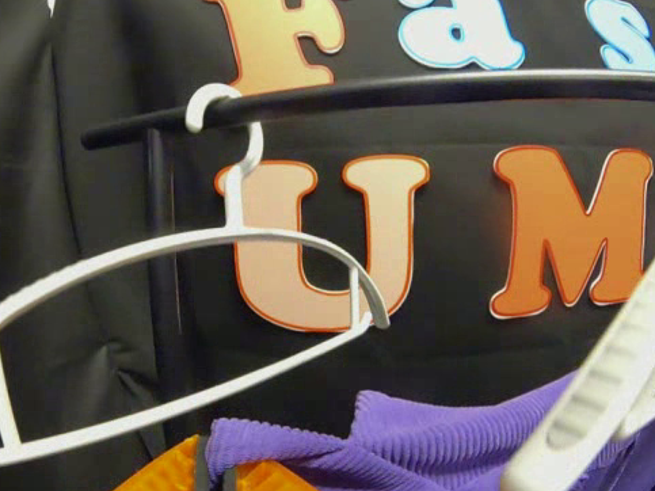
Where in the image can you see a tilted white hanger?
[631,356]

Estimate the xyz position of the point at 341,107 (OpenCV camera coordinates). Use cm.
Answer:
(1.0, -8.0, 21.6)

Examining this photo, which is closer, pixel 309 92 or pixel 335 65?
pixel 309 92

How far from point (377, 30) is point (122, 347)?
28.49 inches

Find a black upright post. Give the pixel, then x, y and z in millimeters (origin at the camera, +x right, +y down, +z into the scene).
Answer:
[160,281], at (-97, 25, 239)

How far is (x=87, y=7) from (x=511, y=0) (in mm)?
810

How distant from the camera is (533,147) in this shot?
0.63 m

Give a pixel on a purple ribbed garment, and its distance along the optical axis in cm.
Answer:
(463, 471), 16.6 cm

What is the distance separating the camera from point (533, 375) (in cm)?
69.0

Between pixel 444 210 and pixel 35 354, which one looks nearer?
pixel 35 354

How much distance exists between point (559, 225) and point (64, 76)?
907 mm

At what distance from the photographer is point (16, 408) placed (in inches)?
16.13

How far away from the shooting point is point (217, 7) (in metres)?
0.62

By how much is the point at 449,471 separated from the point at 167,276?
19.4cm

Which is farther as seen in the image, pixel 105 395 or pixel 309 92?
pixel 105 395

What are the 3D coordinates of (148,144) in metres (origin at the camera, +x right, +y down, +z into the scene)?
(-0.104, -0.069, 0.235)

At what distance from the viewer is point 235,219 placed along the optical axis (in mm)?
229

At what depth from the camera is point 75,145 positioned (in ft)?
2.02

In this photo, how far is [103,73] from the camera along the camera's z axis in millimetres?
625

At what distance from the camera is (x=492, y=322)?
2.200 ft

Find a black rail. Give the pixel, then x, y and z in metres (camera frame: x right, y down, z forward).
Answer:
(435,92), at (0.058, -0.084, 0.202)
